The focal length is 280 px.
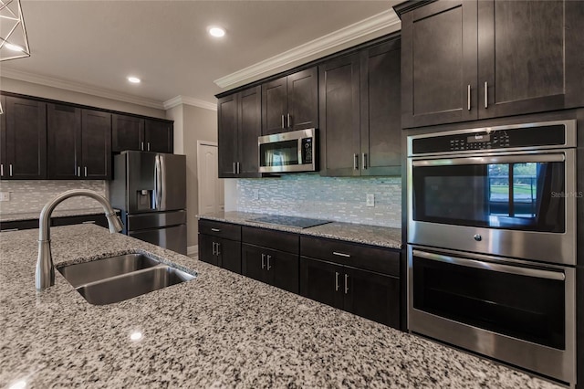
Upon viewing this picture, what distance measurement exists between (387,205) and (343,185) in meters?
0.48

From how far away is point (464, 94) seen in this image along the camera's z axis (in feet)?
5.14

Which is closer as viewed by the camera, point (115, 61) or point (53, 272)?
point (53, 272)

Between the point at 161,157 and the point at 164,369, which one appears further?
the point at 161,157

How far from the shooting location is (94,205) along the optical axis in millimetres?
4285

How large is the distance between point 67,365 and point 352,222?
2.37 metres

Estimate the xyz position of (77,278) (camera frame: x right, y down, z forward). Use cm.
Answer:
(-106, 41, 136)

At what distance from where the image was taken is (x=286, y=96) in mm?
2811

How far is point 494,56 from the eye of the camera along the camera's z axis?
148 cm

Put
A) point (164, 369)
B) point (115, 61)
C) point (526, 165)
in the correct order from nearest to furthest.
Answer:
point (164, 369) → point (526, 165) → point (115, 61)

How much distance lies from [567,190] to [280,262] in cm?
196

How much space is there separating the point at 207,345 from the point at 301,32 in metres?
2.76

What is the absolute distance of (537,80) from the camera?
1368mm

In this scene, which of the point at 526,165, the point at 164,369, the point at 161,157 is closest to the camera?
the point at 164,369

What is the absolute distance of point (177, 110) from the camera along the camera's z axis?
4.79 m

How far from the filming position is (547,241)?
4.43ft

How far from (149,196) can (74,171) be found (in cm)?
99

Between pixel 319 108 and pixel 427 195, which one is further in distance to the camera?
pixel 319 108

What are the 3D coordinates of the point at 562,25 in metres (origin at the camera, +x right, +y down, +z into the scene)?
(1.28, -0.80, 1.30)

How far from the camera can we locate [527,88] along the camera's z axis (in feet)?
4.57

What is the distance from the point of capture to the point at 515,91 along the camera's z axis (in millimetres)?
1427

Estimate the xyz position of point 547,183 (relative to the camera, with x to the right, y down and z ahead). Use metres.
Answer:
(1.24, -0.06, 1.35)

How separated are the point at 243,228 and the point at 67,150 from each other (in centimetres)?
281
